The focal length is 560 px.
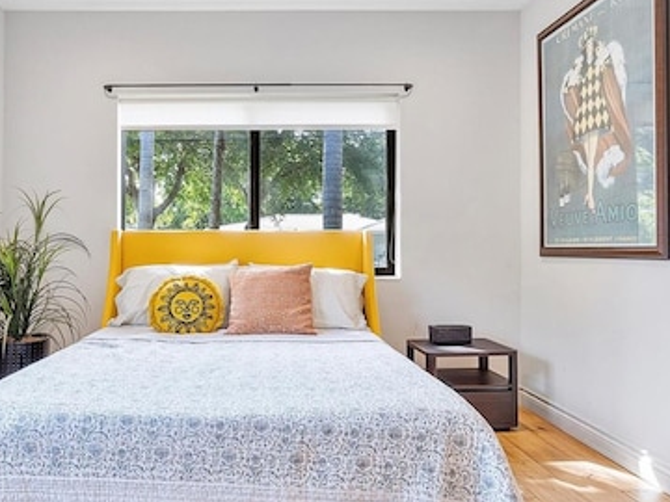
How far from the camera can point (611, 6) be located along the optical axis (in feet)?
9.63

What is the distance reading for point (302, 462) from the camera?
1.55m

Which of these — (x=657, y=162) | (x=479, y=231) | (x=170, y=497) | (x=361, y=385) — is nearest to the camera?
(x=170, y=497)

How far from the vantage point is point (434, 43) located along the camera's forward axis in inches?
149

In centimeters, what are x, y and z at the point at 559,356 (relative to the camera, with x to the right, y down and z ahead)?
(125, 60, 342)

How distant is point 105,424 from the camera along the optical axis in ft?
4.89

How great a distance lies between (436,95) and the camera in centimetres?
380

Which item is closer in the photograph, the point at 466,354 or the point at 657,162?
the point at 657,162

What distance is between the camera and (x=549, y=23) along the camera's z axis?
138 inches

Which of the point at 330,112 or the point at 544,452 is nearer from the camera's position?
the point at 544,452

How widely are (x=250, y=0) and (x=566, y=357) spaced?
9.20 ft

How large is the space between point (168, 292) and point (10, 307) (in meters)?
0.88

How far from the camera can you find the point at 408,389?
1827 millimetres

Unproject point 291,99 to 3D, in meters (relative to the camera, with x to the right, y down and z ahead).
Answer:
(-0.30, -0.99, 3.68)

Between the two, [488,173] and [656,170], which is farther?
[488,173]

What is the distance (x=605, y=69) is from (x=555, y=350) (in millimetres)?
1543

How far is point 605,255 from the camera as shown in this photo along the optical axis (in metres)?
2.99

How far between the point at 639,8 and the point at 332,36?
170cm

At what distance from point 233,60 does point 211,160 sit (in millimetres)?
668

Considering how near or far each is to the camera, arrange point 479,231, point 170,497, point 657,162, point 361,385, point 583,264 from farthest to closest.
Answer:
point 479,231 → point 583,264 → point 657,162 → point 361,385 → point 170,497

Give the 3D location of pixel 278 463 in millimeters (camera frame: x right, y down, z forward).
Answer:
(-162, 584, 1540)

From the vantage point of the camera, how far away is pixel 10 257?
283 cm

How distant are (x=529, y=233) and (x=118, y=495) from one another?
9.91ft
